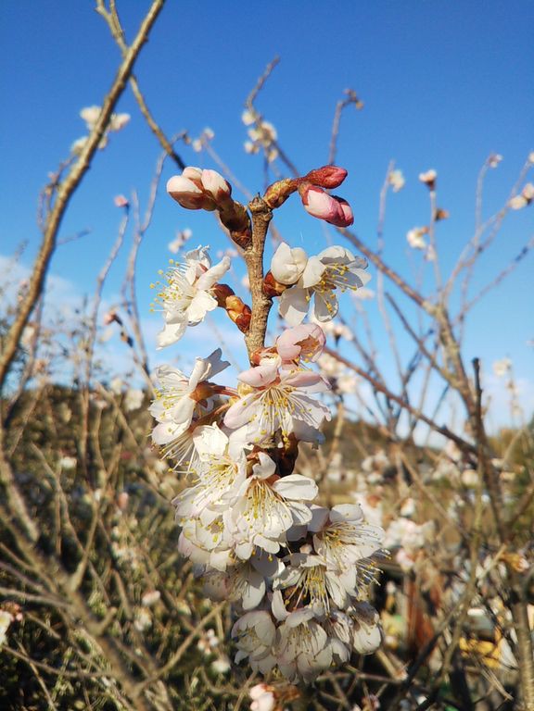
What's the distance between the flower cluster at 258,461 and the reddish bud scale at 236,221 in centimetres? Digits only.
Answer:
5.3
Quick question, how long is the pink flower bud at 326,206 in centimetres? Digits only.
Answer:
1.3
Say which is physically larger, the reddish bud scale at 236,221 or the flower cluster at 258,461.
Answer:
flower cluster
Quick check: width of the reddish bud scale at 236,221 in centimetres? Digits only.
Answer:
0.6
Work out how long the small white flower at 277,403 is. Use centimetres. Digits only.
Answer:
2.2
